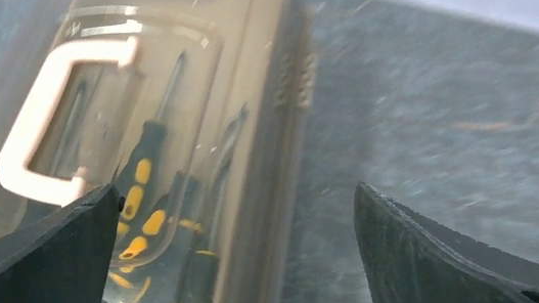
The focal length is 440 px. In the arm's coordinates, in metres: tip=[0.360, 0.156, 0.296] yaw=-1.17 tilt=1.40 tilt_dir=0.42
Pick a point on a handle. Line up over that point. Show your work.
Handle: pixel (35, 186)
Where the gripper would land: (263, 294)
Gap right in the picture ~ -0.123 m
Gap up in the picture ~ 0.042 m
Picture right, in the arm's axes = (cos(yaw), sin(yaw)) = (cos(-1.17), sin(-1.17)) = (0.390, -0.921)
Picture up, in the arm's axes = (-sin(yaw), cos(yaw)) = (0.921, 0.390)
Move = gap right * picture right + gap up * picture up = -0.123 * (0.390, -0.921) + 0.042 * (0.921, 0.390) = (-0.009, 0.130) m
Goal = tip + move = (0.360, 0.156) + (-0.009, 0.130) = (0.351, 0.286) m
Length of the move = sqrt((-0.009)**2 + 0.130**2) = 0.130 m
Lined up before the move (within 0.02 m)? 0.130 >= 0.02, so no
